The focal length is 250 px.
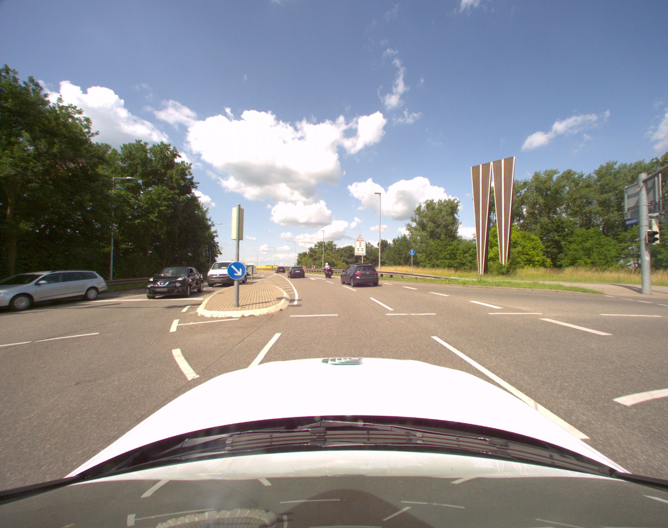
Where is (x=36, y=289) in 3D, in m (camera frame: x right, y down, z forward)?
(-11.75, 1.00, 10.17)

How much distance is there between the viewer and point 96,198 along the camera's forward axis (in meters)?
14.5

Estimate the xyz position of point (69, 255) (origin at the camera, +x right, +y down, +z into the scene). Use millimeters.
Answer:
(-18475, -591, 17929)

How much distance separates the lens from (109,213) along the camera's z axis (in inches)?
643

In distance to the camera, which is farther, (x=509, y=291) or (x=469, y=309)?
(x=509, y=291)

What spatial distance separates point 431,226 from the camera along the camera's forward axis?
7514cm

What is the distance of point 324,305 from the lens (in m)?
9.30

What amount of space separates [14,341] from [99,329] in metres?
1.27

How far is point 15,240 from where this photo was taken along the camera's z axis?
14.4 m

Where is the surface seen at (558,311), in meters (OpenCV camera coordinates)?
(6.63, 1.39, 7.28)

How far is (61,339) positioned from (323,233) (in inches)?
1782

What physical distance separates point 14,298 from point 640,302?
22.9 m

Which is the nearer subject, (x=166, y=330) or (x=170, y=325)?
(x=166, y=330)

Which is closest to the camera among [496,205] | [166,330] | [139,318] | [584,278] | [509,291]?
[166,330]

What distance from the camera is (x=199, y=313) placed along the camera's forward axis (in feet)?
26.4

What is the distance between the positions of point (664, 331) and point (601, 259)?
53.4 metres

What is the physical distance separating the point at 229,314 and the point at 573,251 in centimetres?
6040

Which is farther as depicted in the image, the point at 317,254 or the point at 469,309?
the point at 317,254

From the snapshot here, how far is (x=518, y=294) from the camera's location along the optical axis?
36.0 ft

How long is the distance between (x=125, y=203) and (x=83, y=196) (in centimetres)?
875

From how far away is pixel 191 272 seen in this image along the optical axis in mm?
14784

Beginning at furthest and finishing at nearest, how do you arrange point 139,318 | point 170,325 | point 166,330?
point 139,318 → point 170,325 → point 166,330

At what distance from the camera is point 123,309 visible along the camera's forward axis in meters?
9.37
